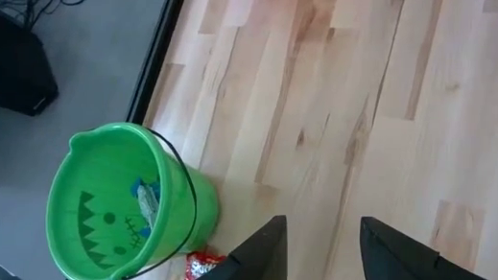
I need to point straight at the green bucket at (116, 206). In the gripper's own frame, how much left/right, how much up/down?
left 24.1 centimetres; down 11.7 centimetres

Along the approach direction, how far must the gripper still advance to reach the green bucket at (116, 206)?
26.1 centimetres

